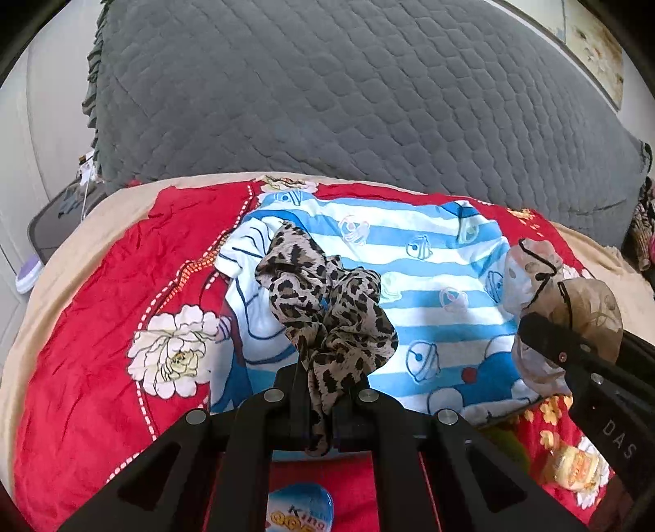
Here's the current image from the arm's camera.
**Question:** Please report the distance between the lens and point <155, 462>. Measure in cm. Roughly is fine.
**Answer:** 4 cm

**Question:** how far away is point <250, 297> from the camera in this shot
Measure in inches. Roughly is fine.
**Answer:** 8 in

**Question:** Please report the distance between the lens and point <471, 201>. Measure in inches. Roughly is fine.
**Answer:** 16 in

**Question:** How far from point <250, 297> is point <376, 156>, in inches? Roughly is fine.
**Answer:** 16 in

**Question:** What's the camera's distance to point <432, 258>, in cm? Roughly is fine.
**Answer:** 29 cm

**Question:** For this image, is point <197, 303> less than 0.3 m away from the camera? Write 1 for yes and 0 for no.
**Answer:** 1

